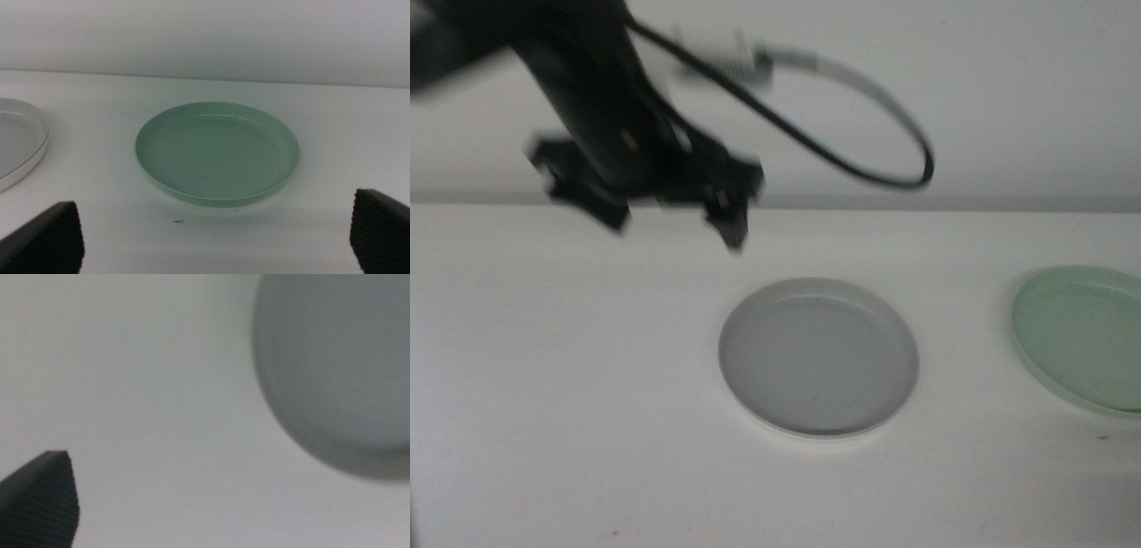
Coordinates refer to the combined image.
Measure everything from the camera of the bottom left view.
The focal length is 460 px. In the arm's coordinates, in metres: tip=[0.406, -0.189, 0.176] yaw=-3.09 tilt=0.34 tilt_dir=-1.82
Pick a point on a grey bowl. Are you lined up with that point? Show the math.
Grey bowl: at (398, 322)
Spot straight below the gripper: (215, 396)
Error right in the image ≈ 0.118 m
Error up in the image ≈ 0.041 m
Image right, in the arm's axes = (cos(yaw), sin(yaw)) = (cos(-3.09), sin(-3.09)) = (-0.999, -0.052)
Image up, in the arm's axes = (-sin(yaw), cos(yaw)) = (0.052, -0.999)
Move = error right × image right + error up × image up = 0.118 × (-0.999, -0.052) + 0.041 × (0.052, -0.999) = (-0.116, -0.047) m
Target = tip + move = (0.406, -0.189) + (-0.116, -0.047) = (0.290, -0.236) m
Distance to move = √((-0.116)² + (-0.047)²) = 0.125 m
Lined up (within 0.02 m)? 0.125 ≥ 0.02, so no
